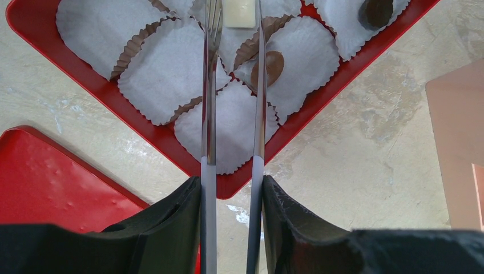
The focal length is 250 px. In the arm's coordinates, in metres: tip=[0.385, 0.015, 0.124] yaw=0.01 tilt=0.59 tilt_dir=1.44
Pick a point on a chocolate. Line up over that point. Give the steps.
Chocolate: at (375, 12)
Spot straight below the gripper: (227, 140)
Gap right in the picture: about 0.129 m
Gap up in the picture: about 0.117 m
Picture right, in the arm's axes = (cos(yaw), sin(yaw)) = (cos(0.01), sin(0.01)) = (1.000, 0.010)
Picture up, in the arm's axes = (-sin(yaw), cos(yaw)) = (-0.010, 1.000)
Move = gap right * picture right + gap up * picture up = 0.129 * (1.000, 0.010) + 0.117 * (-0.010, 1.000) = (0.128, 0.118) m
Goal = tip + move = (0.385, 0.015) + (0.128, 0.118) = (0.513, 0.133) m
Distance to move = sqrt(0.128^2 + 0.118^2) = 0.174 m
Already lined up (within 0.02 m)? 0.174 >= 0.02, so no
